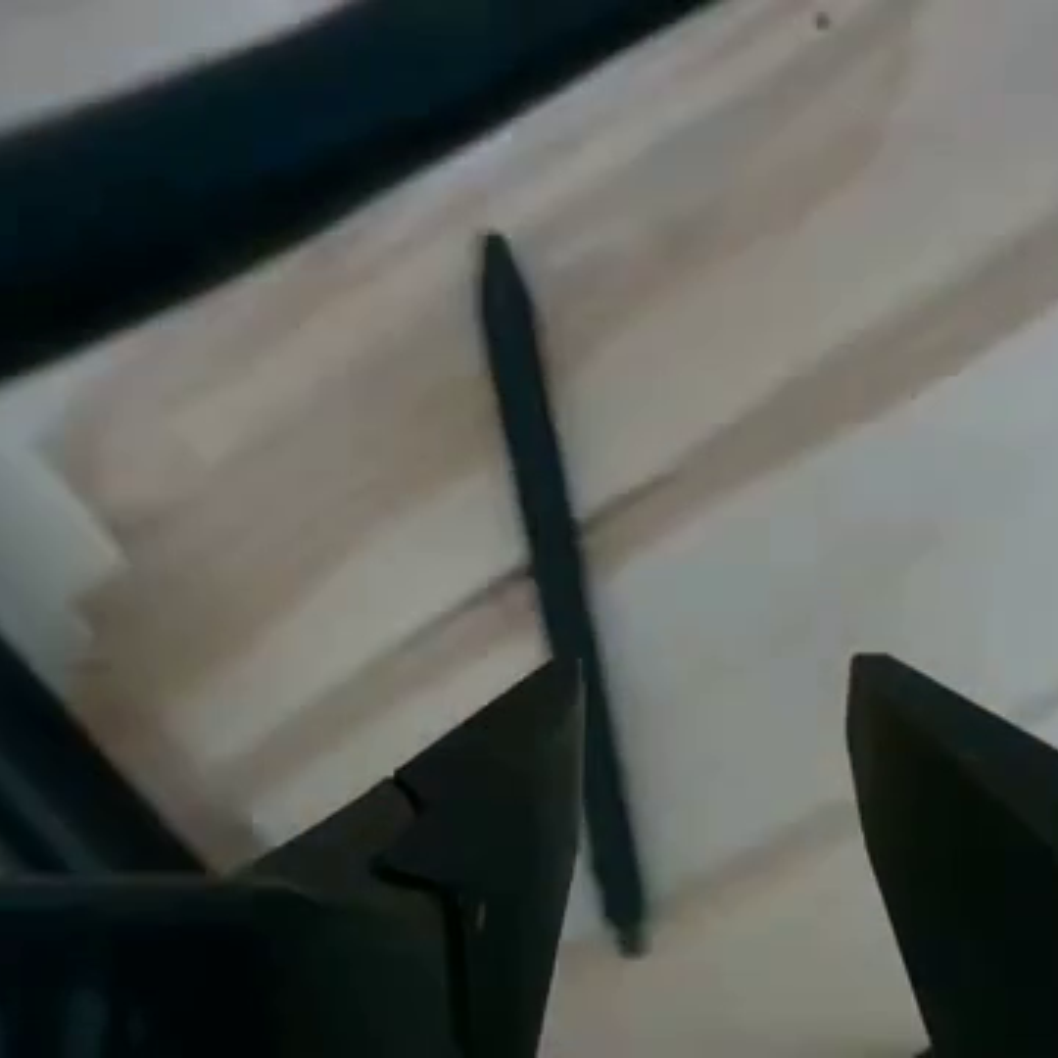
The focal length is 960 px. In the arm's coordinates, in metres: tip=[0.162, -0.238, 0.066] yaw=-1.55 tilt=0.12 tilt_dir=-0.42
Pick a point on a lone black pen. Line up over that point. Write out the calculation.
Lone black pen: pixel (556, 592)
Where the gripper would land: (668, 537)
Gap right in the image ≈ -0.022 m
Gap up in the image ≈ -0.011 m
Image right, in the arm's axes = (cos(yaw), sin(yaw)) = (cos(-1.55), sin(-1.55)) = (0.021, -1.000)
Image up, in the arm's axes = (-sin(yaw), cos(yaw)) = (1.000, 0.021)
Move = gap right × image right + gap up × image up = -0.022 × (0.021, -1.000) + (-0.011) × (1.000, 0.021) = (-0.011, 0.022) m
Target = tip + move = (0.162, -0.238) + (-0.011, 0.022) = (0.151, -0.216) m
Distance to move = √((-0.011)² + 0.022²) = 0.025 m
Already lined up (within 0.02 m)? 0.025 ≥ 0.02, so no
